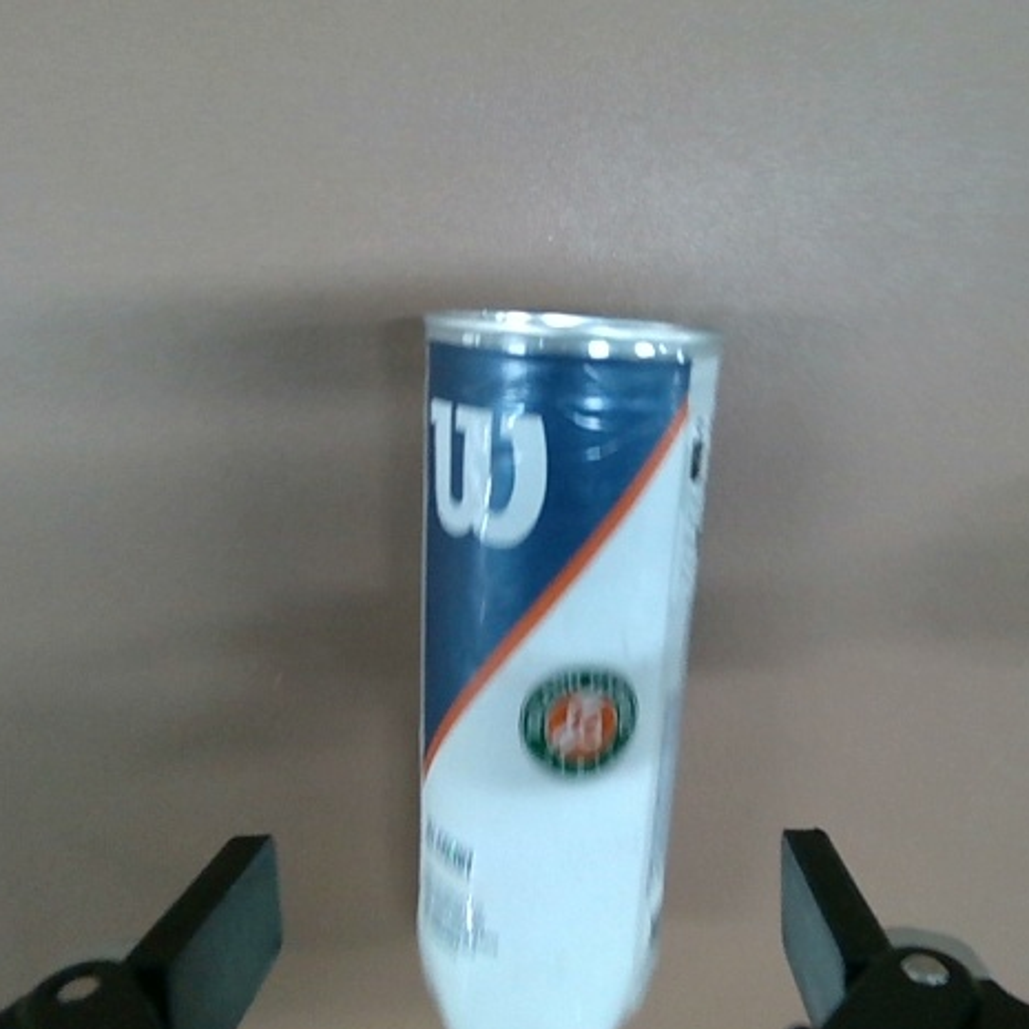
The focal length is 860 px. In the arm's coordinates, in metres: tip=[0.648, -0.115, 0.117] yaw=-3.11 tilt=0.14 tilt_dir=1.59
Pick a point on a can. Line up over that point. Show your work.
Can: pixel (549, 709)
Going straight down, the gripper lands at: (541, 722)
Error right in the picture ≈ 0.002 m
Error up in the picture ≈ 0.004 m
Picture right, in the arm's axes = (cos(yaw), sin(yaw)) = (cos(-3.11), sin(-3.11)) = (-1.000, -0.032)
Picture up, in the arm's axes = (-sin(yaw), cos(yaw)) = (0.032, -1.000)
Move = error right × picture right + error up × picture up = 0.002 × (-1.000, -0.032) + 0.004 × (0.032, -1.000) = (-0.002, -0.004) m
Goal = tip + move = (0.648, -0.115) + (-0.002, -0.004) = (0.646, -0.119) m
Distance to move = √((-0.002)² + (-0.004)²) = 0.004 m
Already lined up (within 0.02 m)? 0.004 < 0.02, so yes
